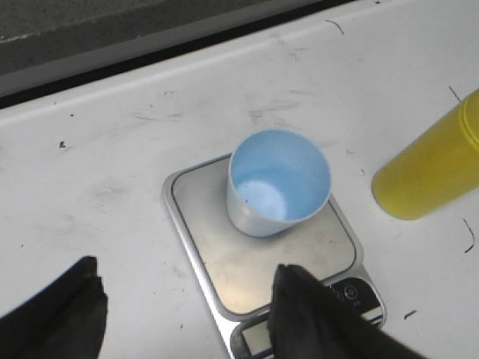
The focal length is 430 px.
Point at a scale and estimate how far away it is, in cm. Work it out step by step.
Location: (235, 264)
Edge pixels: (200, 285), (347, 224)
Span in pixels = sqrt((347 - 200)^2 + (285 - 224)^2) = 159 px
Real span: about 14.5 cm
Depth = focal length * real span / span in pixels = 430 * 14.5 / 159 = 39.2 cm
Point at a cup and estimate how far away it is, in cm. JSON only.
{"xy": [278, 186], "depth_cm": 38.0}
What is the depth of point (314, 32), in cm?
51.8
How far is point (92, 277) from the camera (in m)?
0.097
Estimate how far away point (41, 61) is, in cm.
39.9
